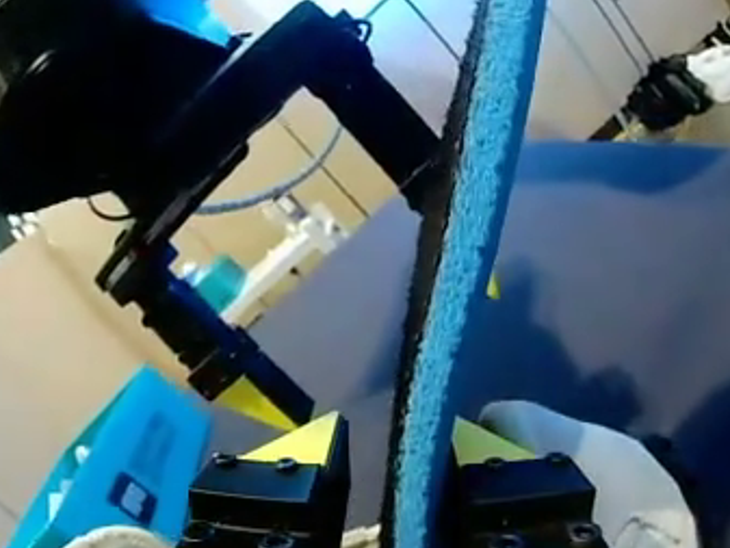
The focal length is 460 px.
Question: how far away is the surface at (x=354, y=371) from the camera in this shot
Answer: 0.469 meters

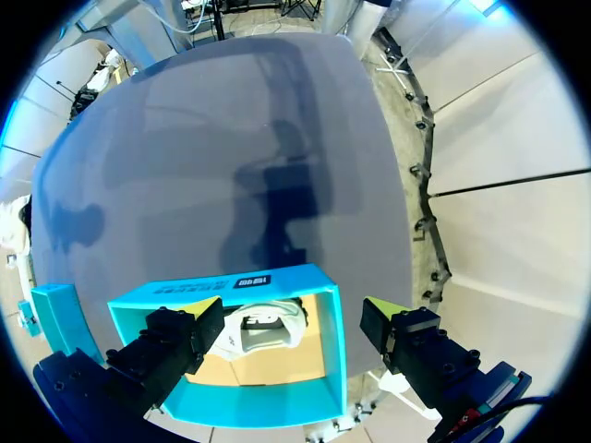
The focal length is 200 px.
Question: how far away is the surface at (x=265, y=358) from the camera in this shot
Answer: 0.352 meters

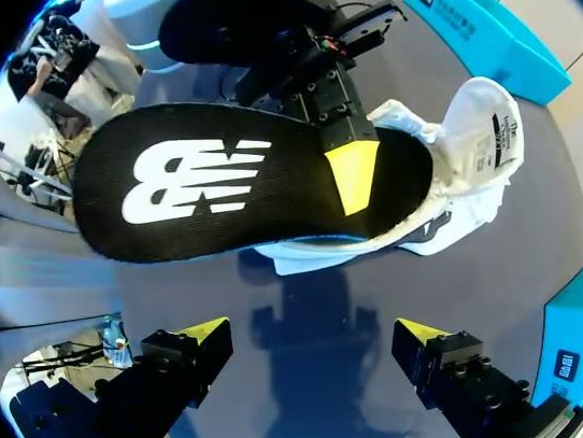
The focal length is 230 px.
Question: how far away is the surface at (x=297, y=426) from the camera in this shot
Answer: 0.185 meters

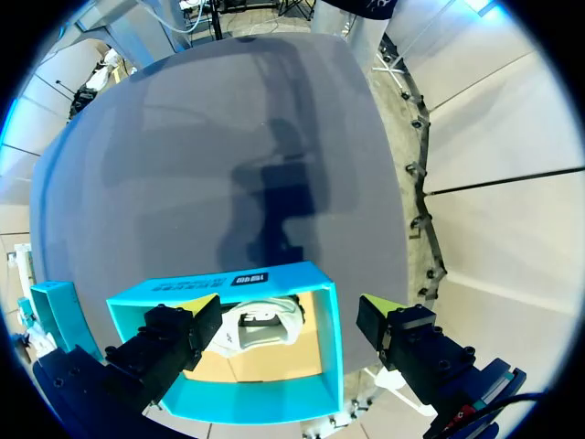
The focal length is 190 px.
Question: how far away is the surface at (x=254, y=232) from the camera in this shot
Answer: 0.357 meters

